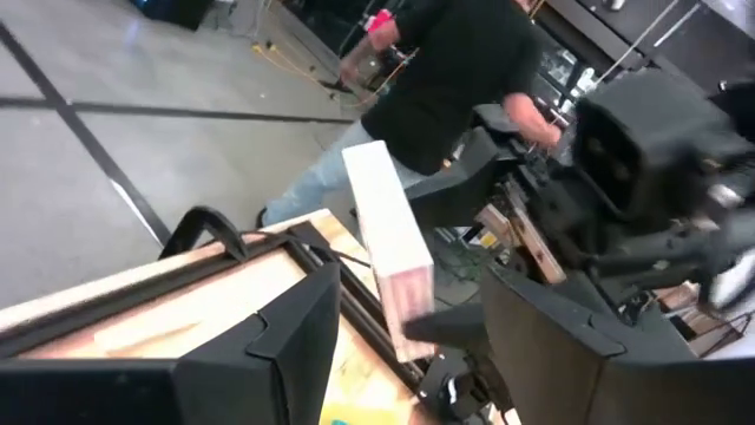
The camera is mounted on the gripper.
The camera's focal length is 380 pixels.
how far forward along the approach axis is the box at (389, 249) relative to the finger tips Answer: 0.033 meters more.
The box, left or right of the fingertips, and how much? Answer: 0.007 meters to the left, roughly.
